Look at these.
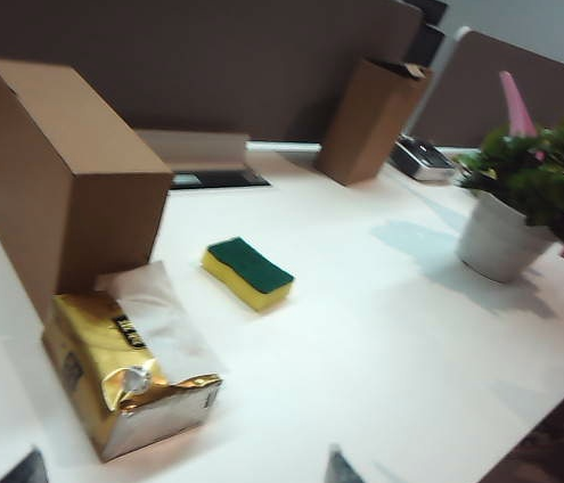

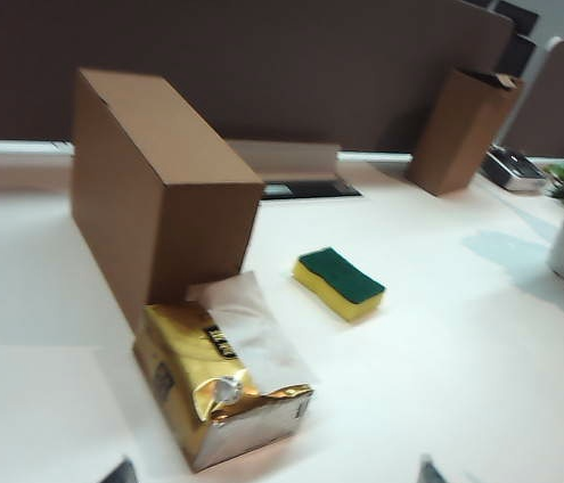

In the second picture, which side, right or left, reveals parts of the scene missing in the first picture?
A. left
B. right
A
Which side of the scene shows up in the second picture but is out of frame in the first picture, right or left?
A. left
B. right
A
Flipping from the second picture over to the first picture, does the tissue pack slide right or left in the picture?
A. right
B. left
B
